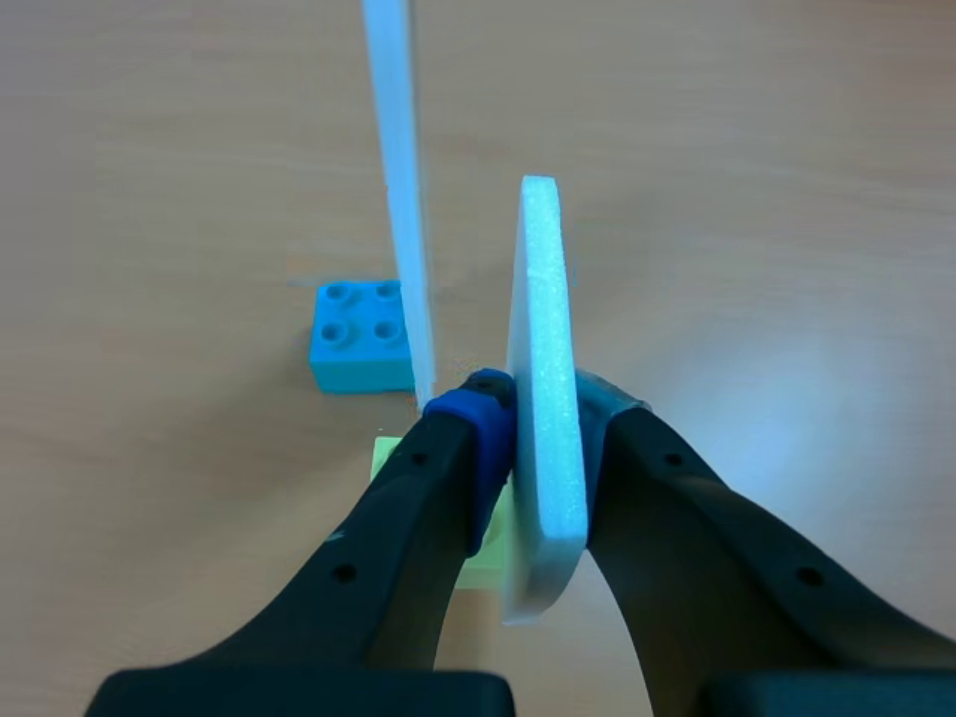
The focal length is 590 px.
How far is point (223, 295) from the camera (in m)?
0.21
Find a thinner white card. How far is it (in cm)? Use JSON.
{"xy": [396, 166], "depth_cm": 9.7}
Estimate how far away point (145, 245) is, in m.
0.23
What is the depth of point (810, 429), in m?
0.19
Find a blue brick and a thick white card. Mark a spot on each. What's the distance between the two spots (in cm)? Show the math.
Blue brick: at (360, 336), depth ≈ 17.6 cm
Thick white card: at (545, 389), depth ≈ 9.5 cm
Difference in the image plane ≈ 4.8 cm
Depth difference = 17.6 - 9.5 = 8.1 cm
Total distance = √(difference in the image plane² + depth difference²) = √(4.8² + 8.1²) = 9.4 cm
